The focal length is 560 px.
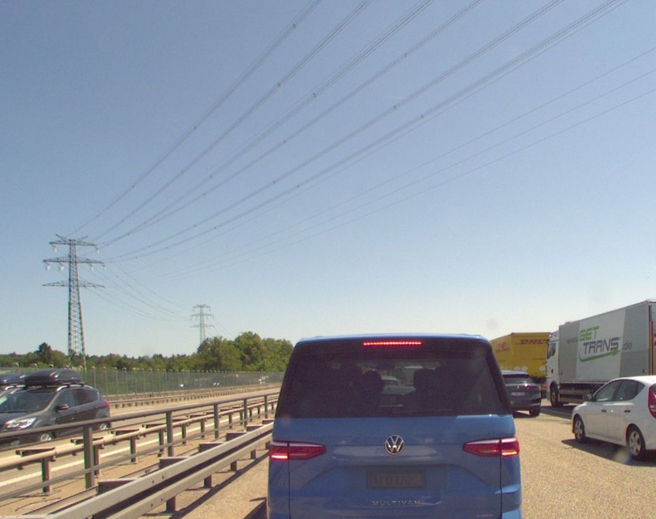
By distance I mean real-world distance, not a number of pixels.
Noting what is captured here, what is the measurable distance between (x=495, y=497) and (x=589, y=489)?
13.5ft

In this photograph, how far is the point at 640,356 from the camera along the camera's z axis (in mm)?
16178

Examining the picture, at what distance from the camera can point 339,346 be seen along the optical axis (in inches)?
154

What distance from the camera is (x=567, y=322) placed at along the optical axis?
79.7ft

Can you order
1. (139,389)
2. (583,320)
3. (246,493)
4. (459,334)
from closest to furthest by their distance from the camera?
(459,334) → (246,493) → (583,320) → (139,389)

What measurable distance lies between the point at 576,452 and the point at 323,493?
827 cm

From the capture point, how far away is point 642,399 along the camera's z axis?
9.09 metres

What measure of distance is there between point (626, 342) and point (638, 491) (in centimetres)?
1203

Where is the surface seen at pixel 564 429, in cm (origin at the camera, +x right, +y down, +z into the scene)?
(640, 444, 1412)

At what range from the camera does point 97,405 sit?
1531 cm

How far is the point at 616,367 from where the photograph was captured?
58.8 ft

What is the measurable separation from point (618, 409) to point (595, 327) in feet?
36.0

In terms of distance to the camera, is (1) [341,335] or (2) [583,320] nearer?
(1) [341,335]

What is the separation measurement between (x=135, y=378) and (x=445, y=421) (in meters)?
56.5

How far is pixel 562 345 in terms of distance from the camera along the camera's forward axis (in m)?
23.6

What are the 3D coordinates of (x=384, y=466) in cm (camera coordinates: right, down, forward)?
(40, 142, 373)

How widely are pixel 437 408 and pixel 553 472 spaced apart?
540cm

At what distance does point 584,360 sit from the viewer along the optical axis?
20.7 metres

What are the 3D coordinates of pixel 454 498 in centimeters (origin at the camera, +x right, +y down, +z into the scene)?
(86, 157, 351)

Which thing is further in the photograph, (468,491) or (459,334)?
(459,334)

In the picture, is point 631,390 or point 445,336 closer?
point 445,336

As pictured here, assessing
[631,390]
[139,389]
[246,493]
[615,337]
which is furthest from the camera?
[139,389]

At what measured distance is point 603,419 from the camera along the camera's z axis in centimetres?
1039
